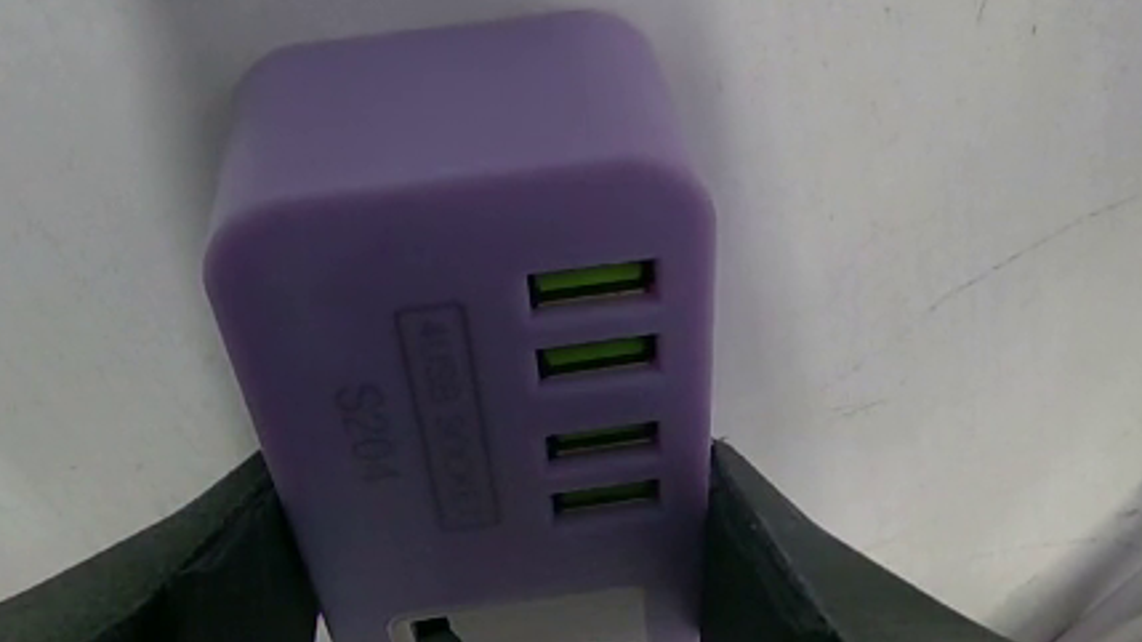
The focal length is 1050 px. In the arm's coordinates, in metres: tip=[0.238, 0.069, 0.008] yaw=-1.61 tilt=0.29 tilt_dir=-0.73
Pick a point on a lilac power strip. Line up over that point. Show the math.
Lilac power strip: pixel (461, 259)
Spot straight below the gripper: (519, 458)
Offset right in the image: about -0.008 m
Offset up in the image: about 0.054 m
Image right, in the arm's axes = (cos(yaw), sin(yaw)) = (cos(-1.61), sin(-1.61)) = (-0.039, -0.999)
Image up, in the arm's axes = (-sin(yaw), cos(yaw)) = (0.999, -0.039)
Move = offset right * image right + offset up * image up = -0.008 * (-0.039, -0.999) + 0.054 * (0.999, -0.039) = (0.054, 0.006) m
Target = tip + move = (0.238, 0.069) + (0.054, 0.006) = (0.292, 0.075) m
Length of the move = sqrt(0.054^2 + 0.006^2) = 0.054 m
Lined up to begin with (within 0.02 m)? 0.054 >= 0.02, so no
